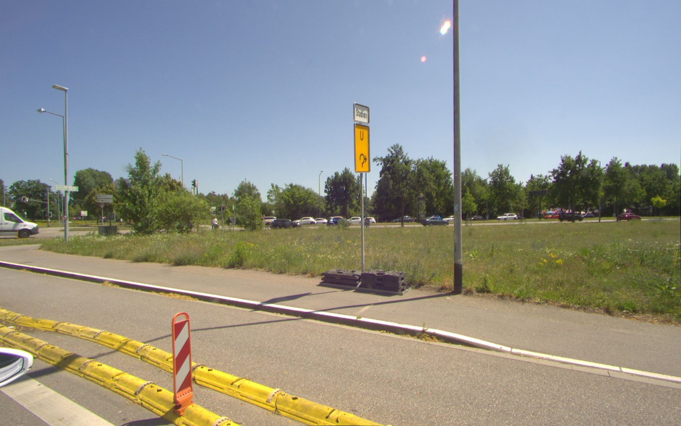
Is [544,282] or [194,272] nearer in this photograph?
[544,282]

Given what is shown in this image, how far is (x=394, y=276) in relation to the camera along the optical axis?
651 centimetres

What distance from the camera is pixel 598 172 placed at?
51.7 m

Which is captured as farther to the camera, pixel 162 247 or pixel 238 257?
pixel 162 247

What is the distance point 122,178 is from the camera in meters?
23.6

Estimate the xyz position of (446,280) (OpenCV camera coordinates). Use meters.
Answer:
(2.02, 1.14, 6.70)

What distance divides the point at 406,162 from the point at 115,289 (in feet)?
139

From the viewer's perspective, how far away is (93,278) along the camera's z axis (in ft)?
29.8

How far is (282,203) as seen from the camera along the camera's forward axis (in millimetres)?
75034

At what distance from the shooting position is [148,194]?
24272 millimetres

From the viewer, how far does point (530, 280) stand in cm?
684

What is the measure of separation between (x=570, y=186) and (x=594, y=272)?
5339 centimetres

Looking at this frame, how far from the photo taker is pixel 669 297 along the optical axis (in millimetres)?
5447

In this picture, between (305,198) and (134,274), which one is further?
(305,198)

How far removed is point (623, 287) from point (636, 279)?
26.7 inches

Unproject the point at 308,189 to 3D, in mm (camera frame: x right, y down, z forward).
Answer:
(-6433, -5702, 68469)

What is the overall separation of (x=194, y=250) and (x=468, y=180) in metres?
74.4

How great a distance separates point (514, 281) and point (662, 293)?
94.6 inches

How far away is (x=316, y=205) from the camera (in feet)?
241

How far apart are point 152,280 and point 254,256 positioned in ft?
9.49

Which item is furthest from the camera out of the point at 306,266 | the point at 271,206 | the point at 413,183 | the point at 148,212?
the point at 271,206

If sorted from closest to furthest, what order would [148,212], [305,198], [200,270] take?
1. [200,270]
2. [148,212]
3. [305,198]

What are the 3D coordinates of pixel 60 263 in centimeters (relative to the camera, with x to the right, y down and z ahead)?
(-933, 141, 1160)
